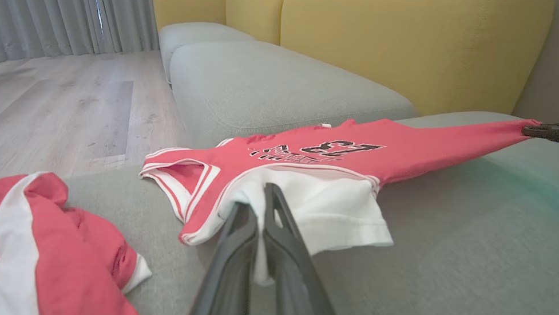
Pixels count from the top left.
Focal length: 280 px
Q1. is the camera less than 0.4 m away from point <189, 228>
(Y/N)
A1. Y

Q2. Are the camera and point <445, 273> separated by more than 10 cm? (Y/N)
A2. Y

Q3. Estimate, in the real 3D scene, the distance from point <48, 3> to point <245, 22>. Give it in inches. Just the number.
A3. 86.7

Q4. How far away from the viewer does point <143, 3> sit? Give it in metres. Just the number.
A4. 2.949

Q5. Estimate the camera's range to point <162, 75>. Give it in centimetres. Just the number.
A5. 219.8

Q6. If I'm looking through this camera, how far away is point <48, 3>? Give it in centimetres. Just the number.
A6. 260.9

